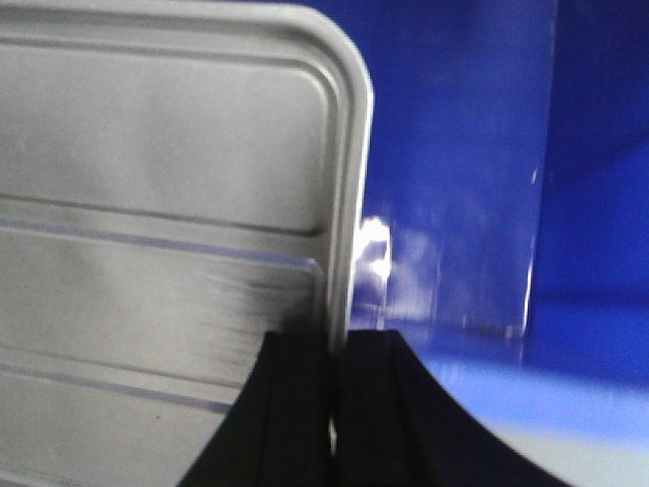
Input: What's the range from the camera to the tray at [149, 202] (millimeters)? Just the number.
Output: 124
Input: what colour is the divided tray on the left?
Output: The divided tray on the left is grey.
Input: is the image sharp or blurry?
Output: blurry, fairly soft overall
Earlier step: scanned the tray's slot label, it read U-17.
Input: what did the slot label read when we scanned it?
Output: it read U-17
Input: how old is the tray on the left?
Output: can't tell its age from a photo
